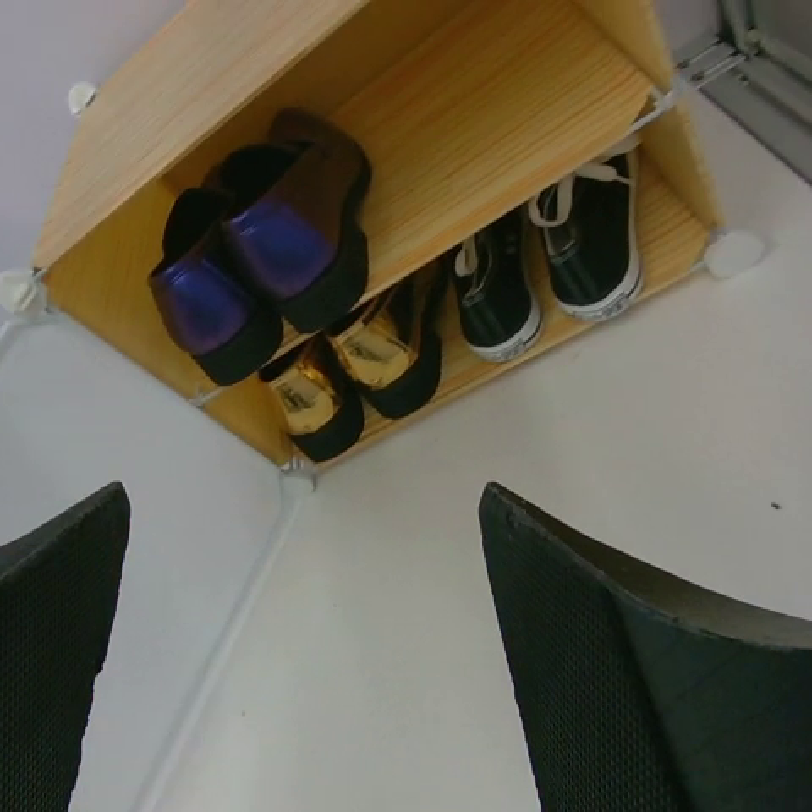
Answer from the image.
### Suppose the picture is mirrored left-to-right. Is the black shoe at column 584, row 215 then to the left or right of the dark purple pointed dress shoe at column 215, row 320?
left

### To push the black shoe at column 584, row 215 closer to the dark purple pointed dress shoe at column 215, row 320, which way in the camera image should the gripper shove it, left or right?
left

